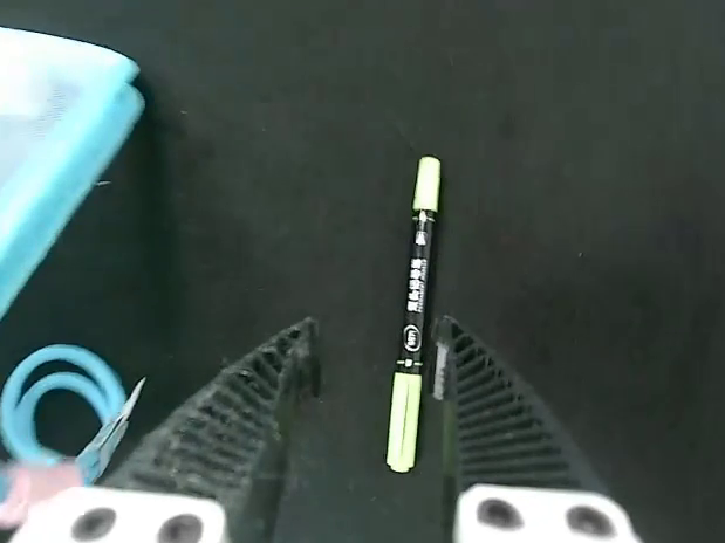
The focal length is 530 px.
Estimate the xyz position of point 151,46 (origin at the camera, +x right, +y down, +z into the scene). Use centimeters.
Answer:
(-9.9, -10.6, 24.9)

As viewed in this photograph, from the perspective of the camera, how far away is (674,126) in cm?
25.8

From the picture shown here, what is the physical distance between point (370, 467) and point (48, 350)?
0.492 feet

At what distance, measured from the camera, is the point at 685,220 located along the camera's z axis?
0.831 feet

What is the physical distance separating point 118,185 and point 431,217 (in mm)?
144

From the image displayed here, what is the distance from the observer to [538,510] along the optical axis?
0.077m

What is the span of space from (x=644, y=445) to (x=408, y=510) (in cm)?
11.1

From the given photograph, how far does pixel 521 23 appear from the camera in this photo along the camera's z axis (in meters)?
0.259

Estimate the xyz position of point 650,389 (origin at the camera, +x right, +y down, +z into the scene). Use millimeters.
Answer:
(131, 54, 245)

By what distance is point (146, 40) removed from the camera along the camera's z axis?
249 millimetres

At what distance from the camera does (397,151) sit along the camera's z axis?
0.822 ft

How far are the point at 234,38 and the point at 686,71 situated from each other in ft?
0.721

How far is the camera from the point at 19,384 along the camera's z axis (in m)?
0.230

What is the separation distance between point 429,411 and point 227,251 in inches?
4.58

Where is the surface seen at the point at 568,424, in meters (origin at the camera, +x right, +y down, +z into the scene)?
(0.093, 0.069, 0.242)

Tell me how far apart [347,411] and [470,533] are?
0.166m

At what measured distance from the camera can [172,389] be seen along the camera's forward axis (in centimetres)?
23.5

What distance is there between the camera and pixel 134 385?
0.768 ft
